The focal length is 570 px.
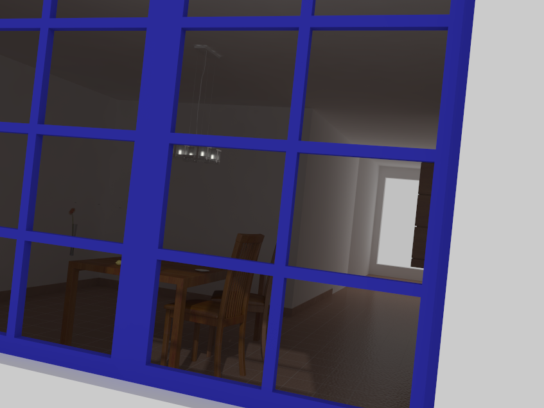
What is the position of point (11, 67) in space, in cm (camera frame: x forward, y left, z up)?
(577, 266, 139)

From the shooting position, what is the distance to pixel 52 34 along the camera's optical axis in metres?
1.80

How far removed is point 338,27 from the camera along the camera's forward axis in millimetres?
1503

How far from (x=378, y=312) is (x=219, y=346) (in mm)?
4323

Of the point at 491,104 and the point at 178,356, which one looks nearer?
the point at 491,104

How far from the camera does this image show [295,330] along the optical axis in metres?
6.02

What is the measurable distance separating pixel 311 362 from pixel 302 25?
3743 millimetres

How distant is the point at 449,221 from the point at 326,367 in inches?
139

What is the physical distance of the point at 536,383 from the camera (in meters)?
1.25

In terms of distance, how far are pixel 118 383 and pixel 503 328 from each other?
1037 mm

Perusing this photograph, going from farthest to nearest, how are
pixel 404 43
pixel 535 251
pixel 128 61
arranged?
pixel 128 61, pixel 404 43, pixel 535 251

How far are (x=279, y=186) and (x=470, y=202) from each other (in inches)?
220

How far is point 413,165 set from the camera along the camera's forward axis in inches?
479

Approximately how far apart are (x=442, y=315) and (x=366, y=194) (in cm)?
1033

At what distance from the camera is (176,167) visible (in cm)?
731

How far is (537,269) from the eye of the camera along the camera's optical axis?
1259 mm

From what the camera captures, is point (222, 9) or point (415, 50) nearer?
point (222, 9)

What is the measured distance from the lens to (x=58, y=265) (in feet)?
22.2

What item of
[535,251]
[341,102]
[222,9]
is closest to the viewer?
[535,251]

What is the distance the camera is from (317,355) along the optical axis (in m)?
5.08

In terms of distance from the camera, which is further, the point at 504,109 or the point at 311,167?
the point at 311,167

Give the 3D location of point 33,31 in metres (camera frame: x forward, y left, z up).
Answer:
(4.64, 1.96, 1.42)

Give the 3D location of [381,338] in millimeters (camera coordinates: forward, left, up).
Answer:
(6097, -1163, -1435)
